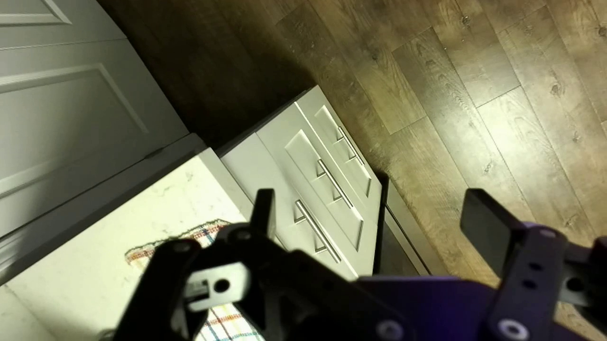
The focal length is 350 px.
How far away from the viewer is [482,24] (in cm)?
113.0

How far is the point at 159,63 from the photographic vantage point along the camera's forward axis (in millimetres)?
1474

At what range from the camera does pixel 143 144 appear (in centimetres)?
126.0

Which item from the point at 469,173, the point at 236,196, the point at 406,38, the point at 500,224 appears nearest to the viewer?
the point at 500,224

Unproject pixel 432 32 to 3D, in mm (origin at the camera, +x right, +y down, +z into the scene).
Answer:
(428, -469, 1177)

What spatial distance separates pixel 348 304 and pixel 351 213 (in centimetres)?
88.8

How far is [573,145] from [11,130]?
1.704 m

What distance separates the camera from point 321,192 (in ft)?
2.803

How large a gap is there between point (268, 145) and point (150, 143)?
0.743 metres

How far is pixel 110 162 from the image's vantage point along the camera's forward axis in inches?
43.65

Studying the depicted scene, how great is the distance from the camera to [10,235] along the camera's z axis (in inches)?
31.12

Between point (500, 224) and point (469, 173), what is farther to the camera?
point (469, 173)

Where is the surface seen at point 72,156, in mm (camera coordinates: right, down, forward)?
(-675, -44, 1007)

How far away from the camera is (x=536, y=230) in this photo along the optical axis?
0.121m

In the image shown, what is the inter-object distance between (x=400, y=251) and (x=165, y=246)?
1.072m

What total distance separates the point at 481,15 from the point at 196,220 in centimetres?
109.7

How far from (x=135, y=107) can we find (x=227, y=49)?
0.413 meters

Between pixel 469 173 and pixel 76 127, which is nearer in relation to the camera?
pixel 76 127

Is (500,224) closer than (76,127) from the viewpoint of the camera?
Yes

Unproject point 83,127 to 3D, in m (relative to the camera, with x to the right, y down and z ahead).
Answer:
(-0.692, -0.138, 1.085)

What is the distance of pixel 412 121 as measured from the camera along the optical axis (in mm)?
1312

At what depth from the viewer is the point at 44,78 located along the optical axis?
104.8 centimetres

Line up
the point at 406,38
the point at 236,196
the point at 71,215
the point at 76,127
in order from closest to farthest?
the point at 236,196 → the point at 71,215 → the point at 76,127 → the point at 406,38
